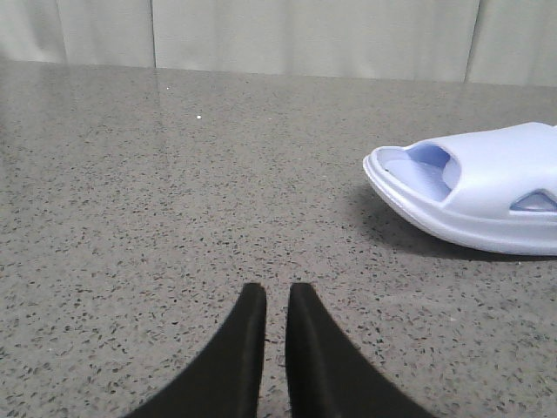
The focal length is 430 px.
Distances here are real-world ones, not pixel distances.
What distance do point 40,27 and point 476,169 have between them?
0.551m

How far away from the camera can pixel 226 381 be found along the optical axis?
69 millimetres

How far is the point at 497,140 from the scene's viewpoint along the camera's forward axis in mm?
271

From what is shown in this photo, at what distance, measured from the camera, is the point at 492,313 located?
0.212 m

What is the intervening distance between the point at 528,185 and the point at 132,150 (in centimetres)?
28.6

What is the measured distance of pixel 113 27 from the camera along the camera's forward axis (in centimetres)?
56.4

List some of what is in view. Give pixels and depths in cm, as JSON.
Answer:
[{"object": "slipper", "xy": [487, 186], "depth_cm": 23.6}]

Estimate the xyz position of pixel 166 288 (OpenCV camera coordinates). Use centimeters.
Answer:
(-5.6, 4.8, 21.4)

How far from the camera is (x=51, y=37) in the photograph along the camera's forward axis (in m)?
0.558

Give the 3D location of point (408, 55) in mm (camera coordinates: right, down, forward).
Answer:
(177, -186, 590)

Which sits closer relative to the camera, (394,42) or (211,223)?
(211,223)

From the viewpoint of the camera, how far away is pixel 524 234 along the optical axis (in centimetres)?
24.0

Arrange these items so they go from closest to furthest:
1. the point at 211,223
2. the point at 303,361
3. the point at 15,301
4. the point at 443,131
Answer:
the point at 303,361 < the point at 15,301 < the point at 211,223 < the point at 443,131

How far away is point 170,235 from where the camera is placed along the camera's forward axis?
10.00 inches

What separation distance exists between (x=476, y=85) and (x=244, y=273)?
0.507m

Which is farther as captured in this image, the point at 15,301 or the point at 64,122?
the point at 64,122

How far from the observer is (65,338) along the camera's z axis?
0.185 m

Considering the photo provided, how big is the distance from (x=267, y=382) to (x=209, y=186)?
6.48 inches
